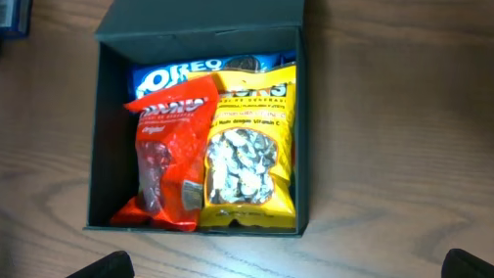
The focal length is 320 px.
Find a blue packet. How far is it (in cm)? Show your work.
Pixel: (156, 77)
Endpoints: (131, 84), (269, 53)
Span in pixels = sqrt((269 - 131)^2 + (84 - 53)^2) = 141 px
Physical span: about 15.2 cm
Distance = focal length * physical span / span in pixels = 320 * 15.2 / 141 = 34.5 cm
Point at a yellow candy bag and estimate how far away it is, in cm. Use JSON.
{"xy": [249, 139], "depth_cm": 29.5}
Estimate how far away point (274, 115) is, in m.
0.29
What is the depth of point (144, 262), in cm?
35.9
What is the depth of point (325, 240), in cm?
33.3
